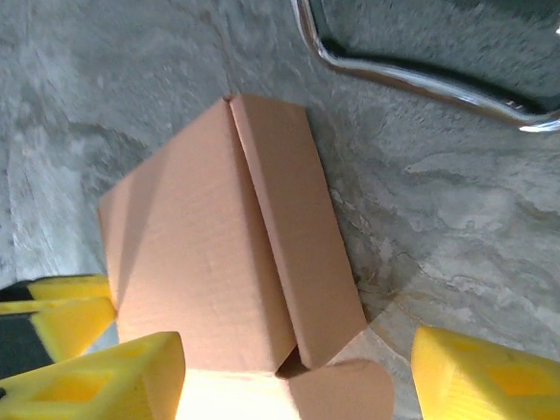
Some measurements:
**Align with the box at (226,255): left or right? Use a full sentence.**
Relative to the gripper, the box at (226,255) is on the left.

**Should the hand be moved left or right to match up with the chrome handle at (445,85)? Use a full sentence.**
The lateral correction needed for the chrome handle at (445,85) is to the right.

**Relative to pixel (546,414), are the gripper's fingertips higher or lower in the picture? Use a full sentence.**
In the picture, the gripper's fingertips appear higher than pixel (546,414).

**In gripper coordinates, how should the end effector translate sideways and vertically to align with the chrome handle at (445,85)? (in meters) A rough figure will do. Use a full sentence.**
Aligning the claw with the chrome handle at (445,85) in the gripper frame takes 0.05m to the right and 0.06m up.

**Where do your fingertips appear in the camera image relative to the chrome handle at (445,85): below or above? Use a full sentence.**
The fingertips appear below the chrome handle at (445,85) in the camera image.

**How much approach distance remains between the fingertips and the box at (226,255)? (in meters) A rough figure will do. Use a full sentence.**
In the gripper's forward direction, the gap from the tips to the box at (226,255) measures 0.05m.

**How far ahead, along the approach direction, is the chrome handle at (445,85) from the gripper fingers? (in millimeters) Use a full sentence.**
The remaining forward travel before the fingers are even with the chrome handle at (445,85) is 54mm.

